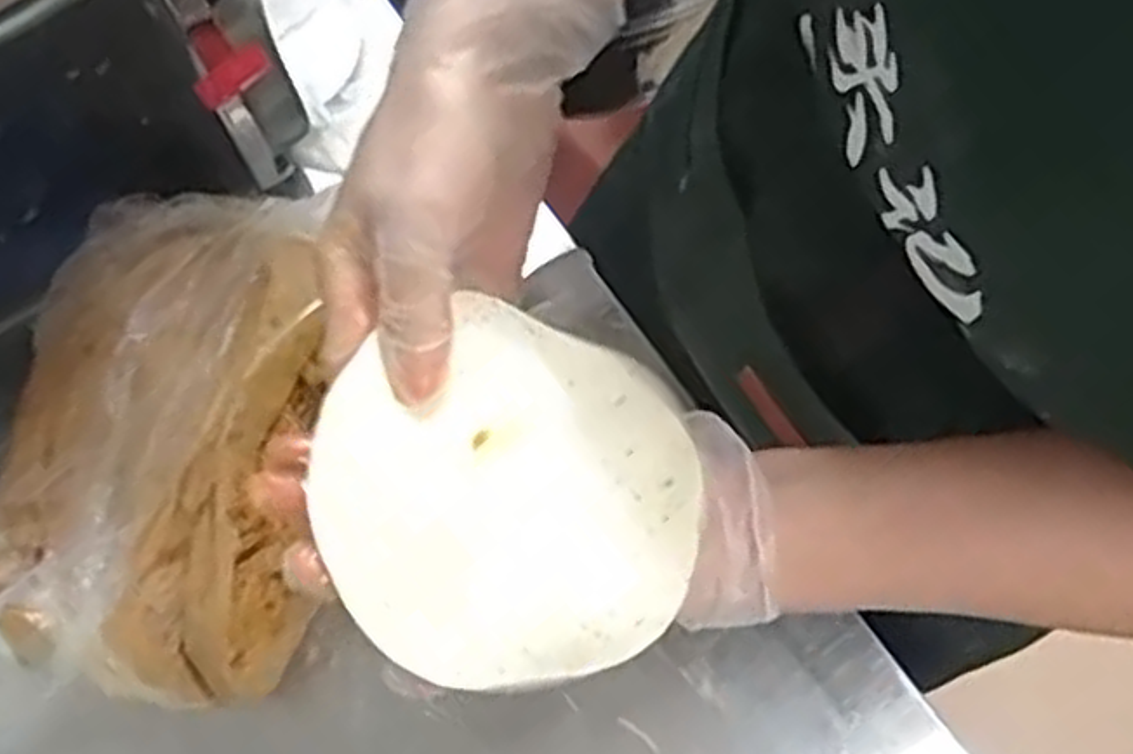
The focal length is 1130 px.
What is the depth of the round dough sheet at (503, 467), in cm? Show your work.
Opposite edges: (303, 489), (703, 489)
Physical size ≈ 13.4 cm
Size in the image = 703 − 303 = 400 px
Depth = focal length × physical size ÷ size in the image = 1130 × 13.4 ÷ 400 = 37.9 cm
